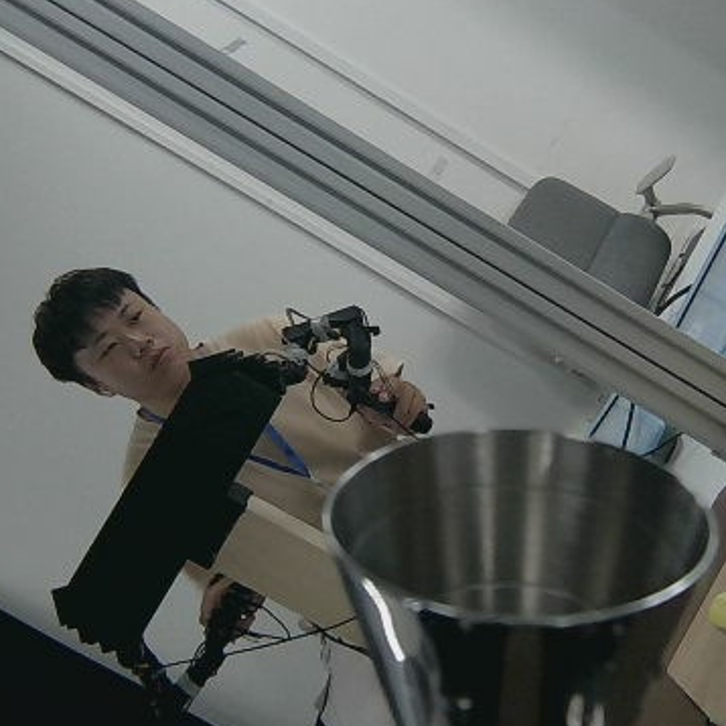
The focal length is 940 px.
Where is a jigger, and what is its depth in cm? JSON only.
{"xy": [489, 682], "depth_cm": 18.2}
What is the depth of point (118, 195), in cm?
253.3
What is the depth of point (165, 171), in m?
2.551
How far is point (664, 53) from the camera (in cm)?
275.9
